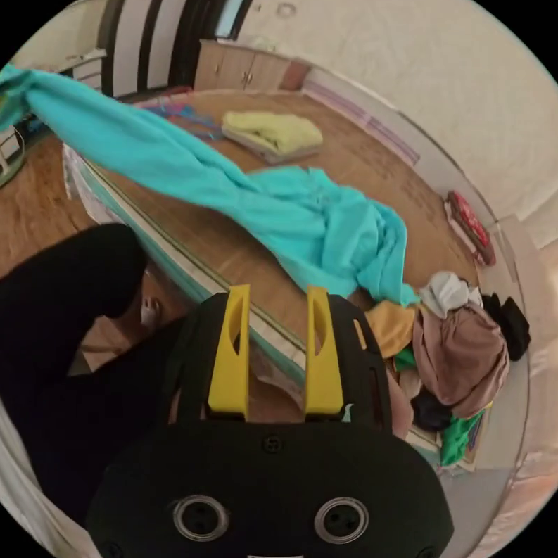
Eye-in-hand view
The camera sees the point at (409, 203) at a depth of 87.1 cm.
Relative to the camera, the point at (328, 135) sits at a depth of 88.4 cm.
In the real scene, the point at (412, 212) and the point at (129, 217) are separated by 110.1 cm, point to point.
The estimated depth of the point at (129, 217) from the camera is 31.1 cm.
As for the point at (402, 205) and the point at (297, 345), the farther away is the point at (402, 205).
